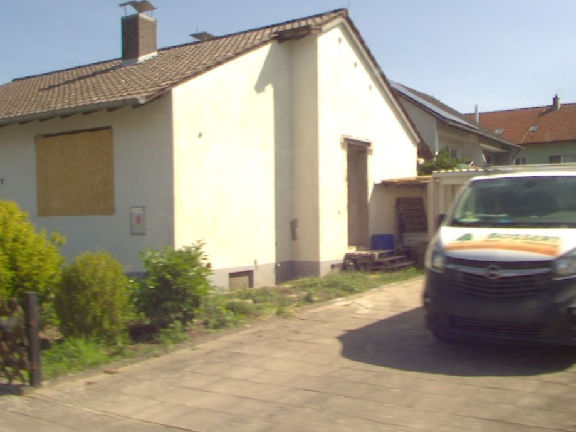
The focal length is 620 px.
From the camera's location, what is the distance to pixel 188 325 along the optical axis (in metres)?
7.70

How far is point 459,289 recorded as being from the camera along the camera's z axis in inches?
242

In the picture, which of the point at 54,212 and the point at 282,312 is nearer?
the point at 282,312

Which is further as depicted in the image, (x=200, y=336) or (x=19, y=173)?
(x=19, y=173)

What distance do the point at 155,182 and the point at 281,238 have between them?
138 inches

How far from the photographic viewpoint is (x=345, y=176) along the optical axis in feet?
48.4

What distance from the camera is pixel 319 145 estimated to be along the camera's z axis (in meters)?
13.8

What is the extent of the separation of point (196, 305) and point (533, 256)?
4012mm

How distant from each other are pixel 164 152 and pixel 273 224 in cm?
327

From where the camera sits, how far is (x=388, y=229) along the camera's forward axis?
16752mm

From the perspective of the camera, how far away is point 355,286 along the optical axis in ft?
35.4

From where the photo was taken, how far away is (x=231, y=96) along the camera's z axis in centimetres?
1238

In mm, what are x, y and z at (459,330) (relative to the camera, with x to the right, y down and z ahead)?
(1744, 1119, 6153)

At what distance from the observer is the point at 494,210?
819 centimetres

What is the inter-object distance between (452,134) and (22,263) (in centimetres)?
2907

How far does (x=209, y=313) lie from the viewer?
8.61 meters

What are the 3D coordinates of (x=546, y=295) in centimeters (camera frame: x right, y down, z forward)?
(243, 72, 566)

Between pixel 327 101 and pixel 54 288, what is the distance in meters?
8.26

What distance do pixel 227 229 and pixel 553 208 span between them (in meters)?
6.43

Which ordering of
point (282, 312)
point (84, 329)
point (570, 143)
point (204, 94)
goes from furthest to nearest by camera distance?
point (570, 143), point (204, 94), point (282, 312), point (84, 329)

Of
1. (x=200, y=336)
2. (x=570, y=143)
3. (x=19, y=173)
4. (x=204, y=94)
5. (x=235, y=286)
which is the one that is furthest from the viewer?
(x=570, y=143)

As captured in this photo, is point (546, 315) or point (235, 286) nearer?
point (546, 315)

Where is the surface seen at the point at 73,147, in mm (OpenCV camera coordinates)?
(-4304, -1332, 12628)
